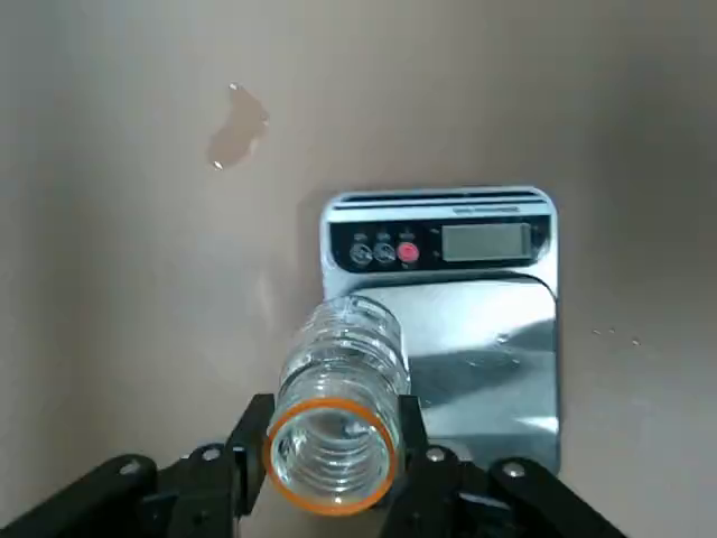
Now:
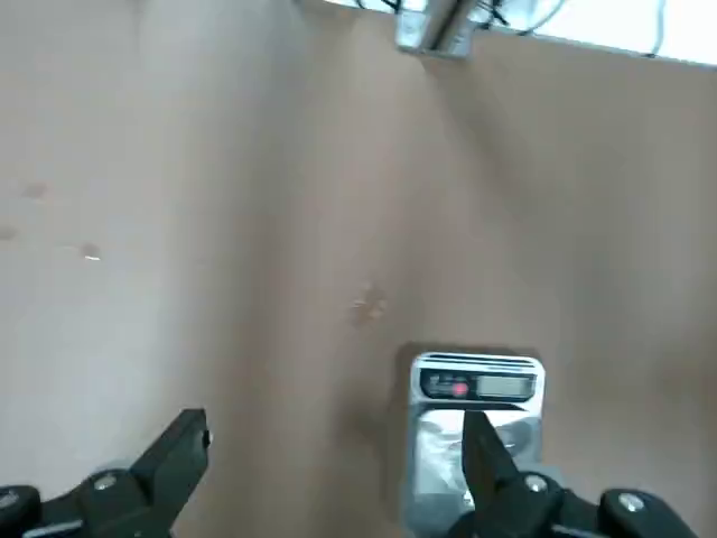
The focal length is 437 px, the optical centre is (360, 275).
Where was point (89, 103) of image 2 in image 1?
out of view
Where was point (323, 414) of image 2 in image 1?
[190, 318]
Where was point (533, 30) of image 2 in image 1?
out of view
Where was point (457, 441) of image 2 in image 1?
[415, 341]
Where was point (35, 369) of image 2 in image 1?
out of view
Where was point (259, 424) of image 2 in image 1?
[90, 343]
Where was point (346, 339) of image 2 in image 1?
[211, 190]
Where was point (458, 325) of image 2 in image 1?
[402, 148]
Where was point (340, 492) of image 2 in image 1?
hidden
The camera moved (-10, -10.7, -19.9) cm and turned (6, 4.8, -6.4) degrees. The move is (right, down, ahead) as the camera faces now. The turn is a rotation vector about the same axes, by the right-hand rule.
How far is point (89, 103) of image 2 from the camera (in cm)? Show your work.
Match in image 1: out of view, so can't triangulate
Depth ≈ 45.0 cm
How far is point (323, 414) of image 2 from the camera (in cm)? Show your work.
Match in image 1: (190, 318)
Lens distortion: small
Without the rotation = (190, 318) rotated by (-6, -4.8, 6.4) degrees = (137, 345)
Shift in x = 137 - 323 = -186 px
Pixels from centre = 137 - 360 = -223 px
Depth = (focal length * move right - pixels from centre * move ahead) / shift = (437 * (-10) - (-223) * (-19.9)) / (-186) = (-4370 - 4437.7) / (-186) = -8807.7 / (-186) = 47.4 cm
